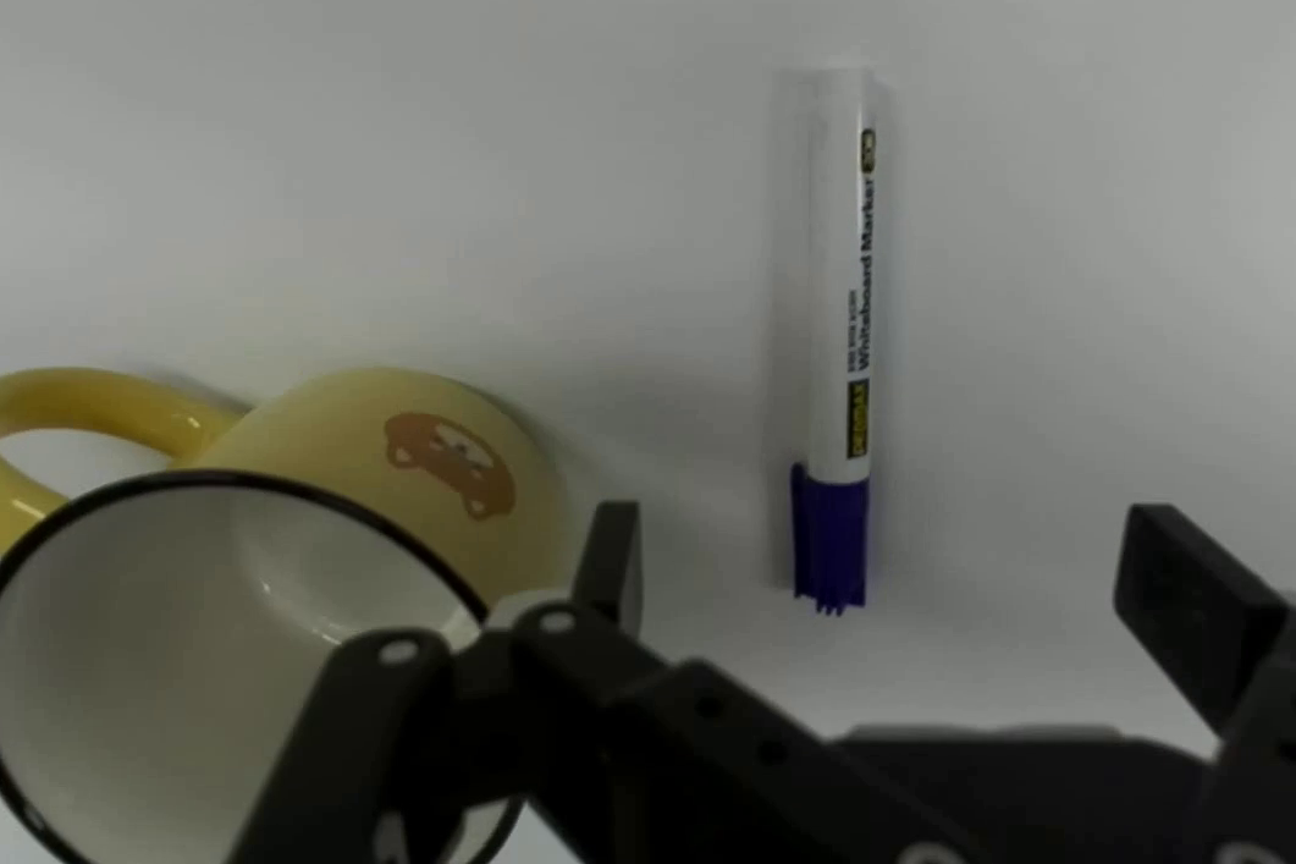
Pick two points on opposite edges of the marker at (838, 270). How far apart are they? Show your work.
Real span ≈ 13.2 cm
Edges: (824, 611), (847, 69)
Span in pixels = √((847 − 824)² + (611 − 69)²) = 542 px
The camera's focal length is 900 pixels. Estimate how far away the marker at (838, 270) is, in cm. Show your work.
Depth = focal length × real span / span in pixels = 900 × 13.2 / 542 = 21.9 cm
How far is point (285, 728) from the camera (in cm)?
21.1
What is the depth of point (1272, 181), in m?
0.211
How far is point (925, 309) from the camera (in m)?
0.220
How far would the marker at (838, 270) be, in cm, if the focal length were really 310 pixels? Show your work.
Depth = focal length × real span / span in pixels = 310 × 13.2 / 542 = 7.5 cm
